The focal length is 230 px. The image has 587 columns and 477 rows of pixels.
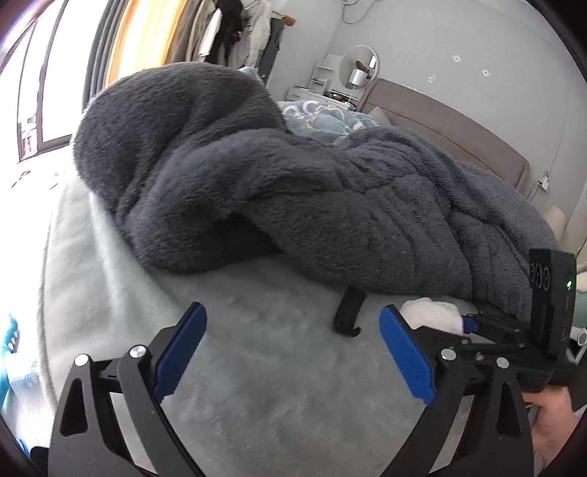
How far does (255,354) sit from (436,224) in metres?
0.261

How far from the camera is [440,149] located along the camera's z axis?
13.01 inches

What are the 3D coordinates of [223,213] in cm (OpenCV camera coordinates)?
(-4.4, -1.9, 14.1)

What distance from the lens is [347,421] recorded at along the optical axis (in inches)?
4.45

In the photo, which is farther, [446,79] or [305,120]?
[446,79]

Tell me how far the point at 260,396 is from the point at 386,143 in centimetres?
41.0

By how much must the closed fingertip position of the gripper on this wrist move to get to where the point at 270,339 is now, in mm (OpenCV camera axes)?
(-16, 37, 27)

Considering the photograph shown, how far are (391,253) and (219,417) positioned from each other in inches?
7.98

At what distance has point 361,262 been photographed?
195 mm

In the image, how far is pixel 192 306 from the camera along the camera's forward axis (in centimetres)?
10.3

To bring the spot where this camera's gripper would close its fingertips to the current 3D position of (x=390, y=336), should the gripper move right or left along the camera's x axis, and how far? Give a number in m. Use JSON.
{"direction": "right", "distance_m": 0.049}

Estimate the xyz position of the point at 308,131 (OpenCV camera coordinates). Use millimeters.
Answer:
(43, -283, 523)

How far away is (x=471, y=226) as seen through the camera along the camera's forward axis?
10.95 inches

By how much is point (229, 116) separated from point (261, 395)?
0.717ft

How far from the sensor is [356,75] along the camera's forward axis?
5.065 ft

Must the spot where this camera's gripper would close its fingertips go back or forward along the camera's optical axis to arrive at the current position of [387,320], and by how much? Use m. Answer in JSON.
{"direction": "back", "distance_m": 0.027}

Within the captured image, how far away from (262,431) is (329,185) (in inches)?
7.07

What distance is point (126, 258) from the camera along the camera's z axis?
0.149 metres

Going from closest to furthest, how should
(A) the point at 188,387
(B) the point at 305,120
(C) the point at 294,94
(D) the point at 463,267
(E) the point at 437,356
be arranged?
1. (E) the point at 437,356
2. (A) the point at 188,387
3. (D) the point at 463,267
4. (B) the point at 305,120
5. (C) the point at 294,94

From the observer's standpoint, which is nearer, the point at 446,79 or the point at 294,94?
the point at 446,79

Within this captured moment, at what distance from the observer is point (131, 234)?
0.502 feet

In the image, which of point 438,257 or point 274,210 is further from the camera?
point 438,257

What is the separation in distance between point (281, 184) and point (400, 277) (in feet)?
0.539

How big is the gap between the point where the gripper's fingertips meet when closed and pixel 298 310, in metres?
0.065

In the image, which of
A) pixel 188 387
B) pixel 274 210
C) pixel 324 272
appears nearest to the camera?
pixel 188 387

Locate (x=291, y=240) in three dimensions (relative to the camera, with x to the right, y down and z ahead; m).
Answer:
(0.000, -0.002, 0.162)

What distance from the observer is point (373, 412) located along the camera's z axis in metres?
0.122
